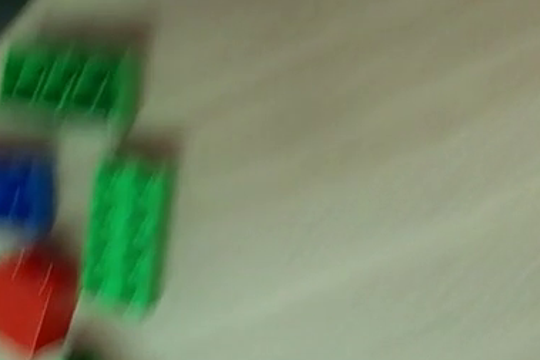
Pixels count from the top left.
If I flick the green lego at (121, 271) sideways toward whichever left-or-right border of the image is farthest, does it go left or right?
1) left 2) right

2)

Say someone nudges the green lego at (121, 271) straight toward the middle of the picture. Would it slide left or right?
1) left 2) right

2)

